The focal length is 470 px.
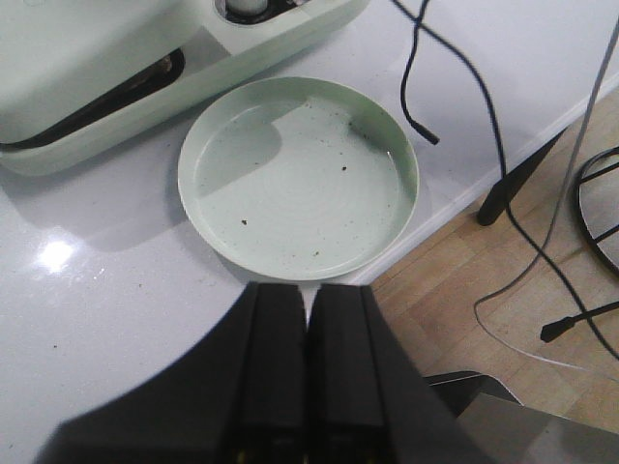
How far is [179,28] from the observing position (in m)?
0.314

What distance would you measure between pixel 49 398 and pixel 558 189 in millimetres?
1342

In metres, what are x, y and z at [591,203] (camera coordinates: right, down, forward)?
(0.765, -0.019, 1.302)

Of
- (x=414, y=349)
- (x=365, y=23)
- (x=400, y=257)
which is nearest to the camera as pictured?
(x=400, y=257)

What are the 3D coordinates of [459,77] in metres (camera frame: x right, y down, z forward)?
(0.141, -0.125, 0.449)

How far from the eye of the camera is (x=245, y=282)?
0.339 meters

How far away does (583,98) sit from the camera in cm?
44.8

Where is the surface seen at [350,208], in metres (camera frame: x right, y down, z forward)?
(0.031, -0.002, 0.368)

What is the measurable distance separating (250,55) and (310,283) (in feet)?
0.601

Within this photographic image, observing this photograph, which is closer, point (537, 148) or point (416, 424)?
point (416, 424)

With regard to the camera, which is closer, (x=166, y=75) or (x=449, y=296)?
(x=166, y=75)

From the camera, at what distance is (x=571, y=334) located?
113.2 centimetres

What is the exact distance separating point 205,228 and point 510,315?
998mm

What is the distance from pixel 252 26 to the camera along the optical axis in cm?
37.4

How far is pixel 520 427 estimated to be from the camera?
68.9 cm

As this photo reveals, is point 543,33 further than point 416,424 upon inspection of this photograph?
Yes

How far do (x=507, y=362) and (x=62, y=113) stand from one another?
1075 millimetres

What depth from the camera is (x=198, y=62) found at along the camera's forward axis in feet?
1.159

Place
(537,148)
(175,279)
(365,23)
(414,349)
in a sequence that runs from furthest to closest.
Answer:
(414,349) → (365,23) → (537,148) → (175,279)

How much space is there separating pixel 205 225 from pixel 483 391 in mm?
762

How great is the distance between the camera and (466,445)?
0.067 metres

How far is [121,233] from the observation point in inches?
13.74

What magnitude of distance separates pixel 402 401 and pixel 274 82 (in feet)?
1.170
